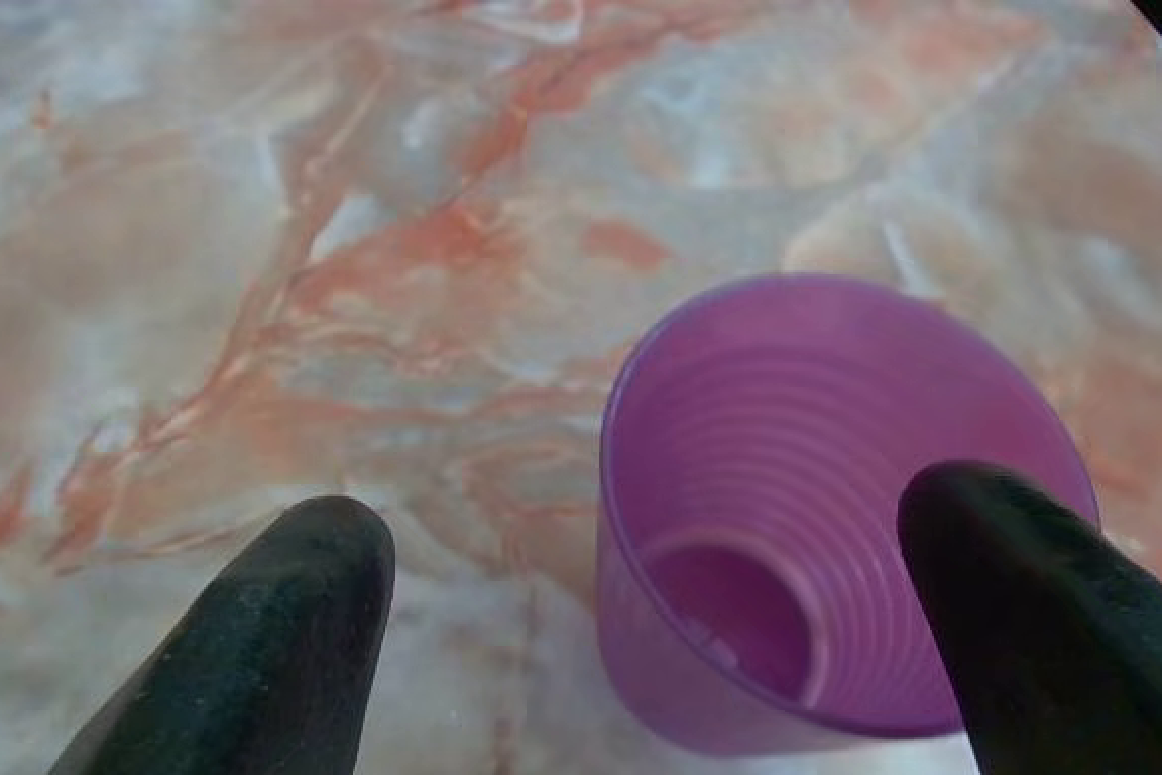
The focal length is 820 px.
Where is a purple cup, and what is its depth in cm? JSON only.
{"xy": [832, 507], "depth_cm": 17.0}
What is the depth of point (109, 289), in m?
0.223
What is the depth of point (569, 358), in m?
0.230
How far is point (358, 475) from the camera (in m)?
0.206
